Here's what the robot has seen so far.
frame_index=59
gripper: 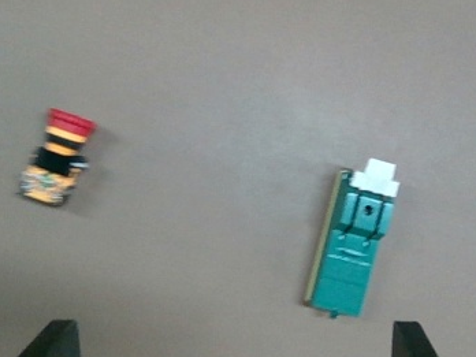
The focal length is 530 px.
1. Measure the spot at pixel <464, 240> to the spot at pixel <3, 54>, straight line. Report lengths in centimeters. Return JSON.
{"value_cm": 44.7}
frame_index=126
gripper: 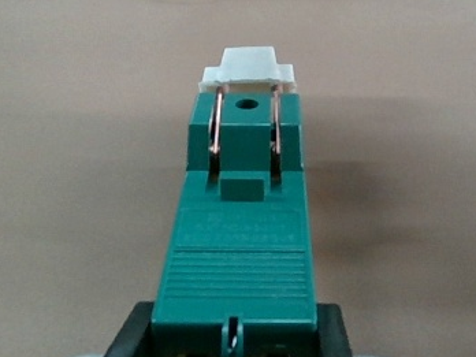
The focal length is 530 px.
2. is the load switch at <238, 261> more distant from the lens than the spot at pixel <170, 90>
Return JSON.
{"value": false}
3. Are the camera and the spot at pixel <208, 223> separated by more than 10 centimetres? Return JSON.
{"value": true}
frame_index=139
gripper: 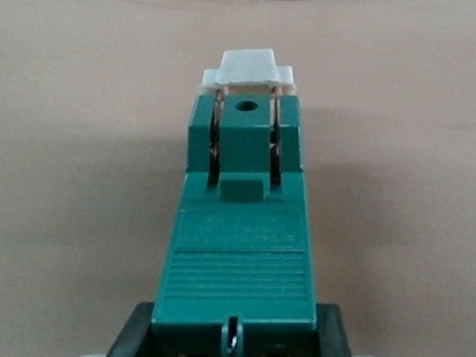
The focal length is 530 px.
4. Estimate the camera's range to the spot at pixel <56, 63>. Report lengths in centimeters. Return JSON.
{"value_cm": 38.0}
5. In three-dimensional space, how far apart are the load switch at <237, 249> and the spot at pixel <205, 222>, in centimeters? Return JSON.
{"value_cm": 1.6}
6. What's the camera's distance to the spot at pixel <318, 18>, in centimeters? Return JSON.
{"value_cm": 45.9}
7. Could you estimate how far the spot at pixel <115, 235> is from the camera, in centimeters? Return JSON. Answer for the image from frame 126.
{"value_cm": 21.6}
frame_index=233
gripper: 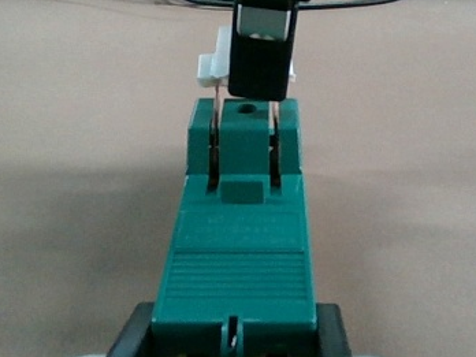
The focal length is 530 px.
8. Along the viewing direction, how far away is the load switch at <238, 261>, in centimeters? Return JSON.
{"value_cm": 15.8}
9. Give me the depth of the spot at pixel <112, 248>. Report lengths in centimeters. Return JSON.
{"value_cm": 21.6}
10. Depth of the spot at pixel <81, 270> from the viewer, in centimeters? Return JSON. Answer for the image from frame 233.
{"value_cm": 20.6}
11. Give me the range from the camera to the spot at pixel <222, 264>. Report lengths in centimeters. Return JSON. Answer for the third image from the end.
{"value_cm": 15.6}
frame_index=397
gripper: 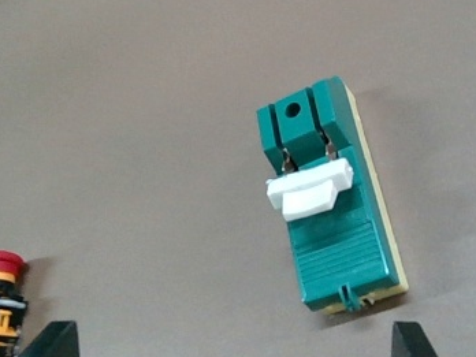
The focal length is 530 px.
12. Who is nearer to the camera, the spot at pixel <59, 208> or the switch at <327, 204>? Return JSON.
{"value": "switch at <327, 204>"}
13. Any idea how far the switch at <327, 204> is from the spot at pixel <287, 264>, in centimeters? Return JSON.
{"value_cm": 7.1}
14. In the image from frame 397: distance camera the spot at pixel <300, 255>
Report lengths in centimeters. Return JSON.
{"value_cm": 25.1}
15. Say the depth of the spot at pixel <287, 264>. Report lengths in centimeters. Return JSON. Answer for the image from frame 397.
{"value_cm": 28.7}
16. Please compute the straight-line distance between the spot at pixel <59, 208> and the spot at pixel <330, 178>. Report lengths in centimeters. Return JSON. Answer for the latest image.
{"value_cm": 25.4}
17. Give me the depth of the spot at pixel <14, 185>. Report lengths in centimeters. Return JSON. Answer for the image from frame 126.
{"value_cm": 24.8}
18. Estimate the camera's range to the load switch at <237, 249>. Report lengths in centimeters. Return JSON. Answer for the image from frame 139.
{"value_cm": 16.1}
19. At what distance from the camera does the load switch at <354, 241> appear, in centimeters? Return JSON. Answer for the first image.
{"value_cm": 45.0}
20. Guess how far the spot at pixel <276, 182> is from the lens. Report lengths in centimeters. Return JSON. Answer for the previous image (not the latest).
{"value_cm": 19.3}
